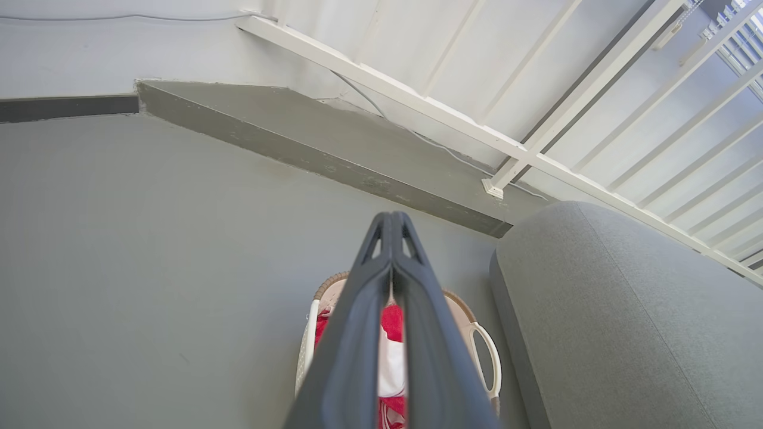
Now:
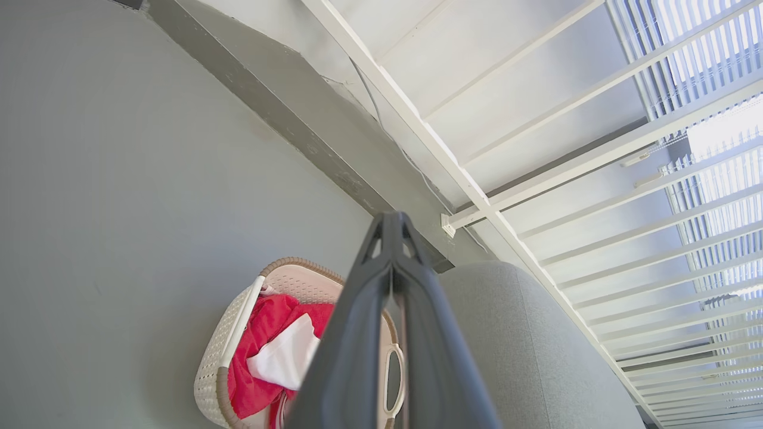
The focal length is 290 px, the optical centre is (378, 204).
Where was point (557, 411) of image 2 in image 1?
[676, 337]
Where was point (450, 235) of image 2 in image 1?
[499, 196]
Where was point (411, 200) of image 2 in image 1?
[444, 178]
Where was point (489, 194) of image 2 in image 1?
[523, 140]
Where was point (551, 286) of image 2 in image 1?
[630, 208]
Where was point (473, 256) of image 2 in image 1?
[532, 208]
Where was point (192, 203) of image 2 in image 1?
[241, 257]
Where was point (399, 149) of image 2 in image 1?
[414, 134]
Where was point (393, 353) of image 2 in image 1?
[475, 332]
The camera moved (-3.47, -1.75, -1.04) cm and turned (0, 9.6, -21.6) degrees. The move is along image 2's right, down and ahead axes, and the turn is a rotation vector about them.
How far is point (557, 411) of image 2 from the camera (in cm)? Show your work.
Same point in image 1: (676, 337)
Lens distortion: too large to triangulate
Estimated depth ≈ 45.2 cm
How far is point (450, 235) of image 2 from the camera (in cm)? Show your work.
Same point in image 1: (499, 196)
Lens distortion: small
With the camera's turn undone = (499, 196) rotated by (0, -9.6, 21.6) degrees = (441, 230)
Shift in x = 441 - 450 = -9 px, too small to triangulate
Estimated depth ≈ 104.2 cm
